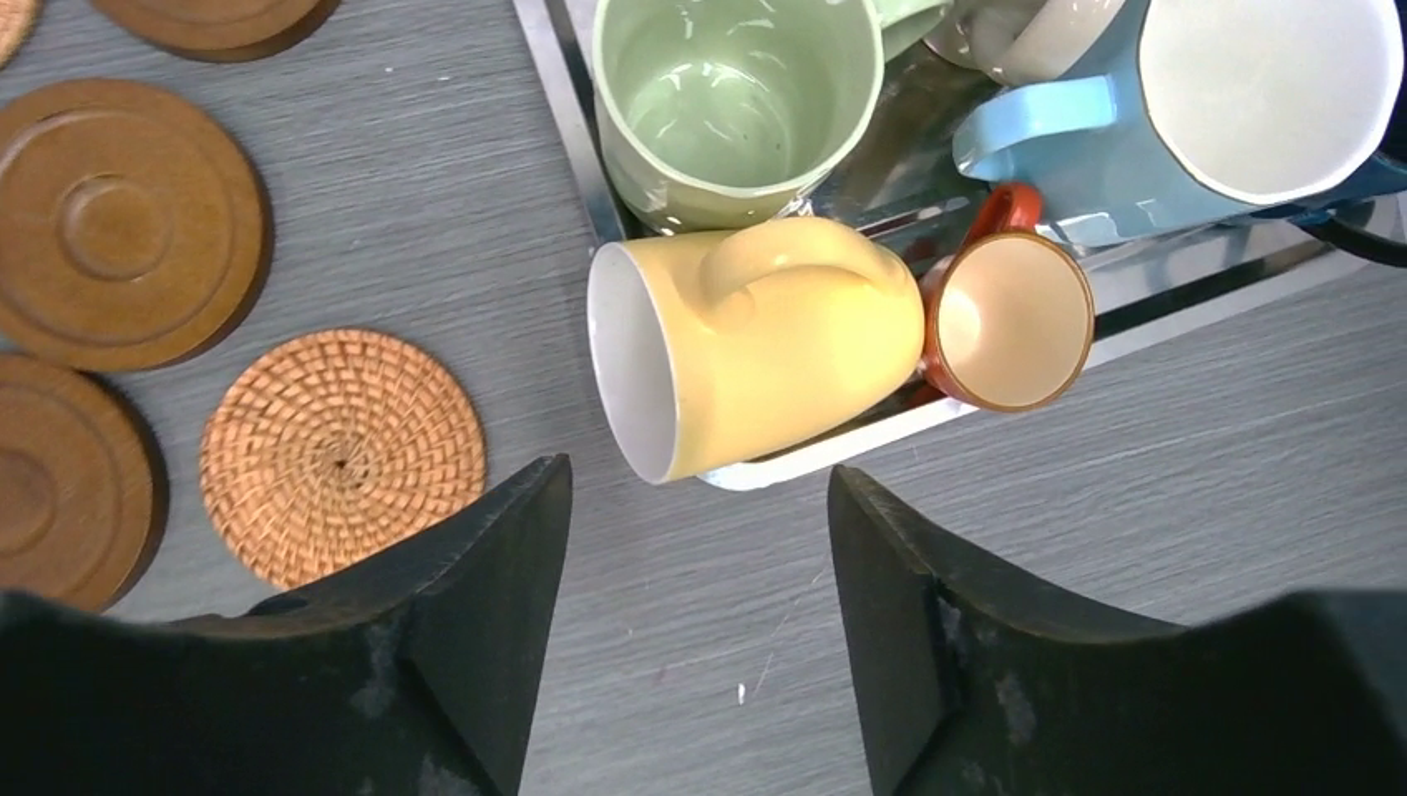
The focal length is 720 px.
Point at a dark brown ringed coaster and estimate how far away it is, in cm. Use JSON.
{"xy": [133, 199], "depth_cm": 27.1}
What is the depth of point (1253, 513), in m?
0.328
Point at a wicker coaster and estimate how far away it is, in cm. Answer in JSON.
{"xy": [344, 435], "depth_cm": 28.1}
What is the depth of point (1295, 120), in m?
0.208
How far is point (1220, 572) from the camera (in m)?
0.326
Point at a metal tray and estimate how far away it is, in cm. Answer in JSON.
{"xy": [1180, 281], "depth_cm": 32.1}
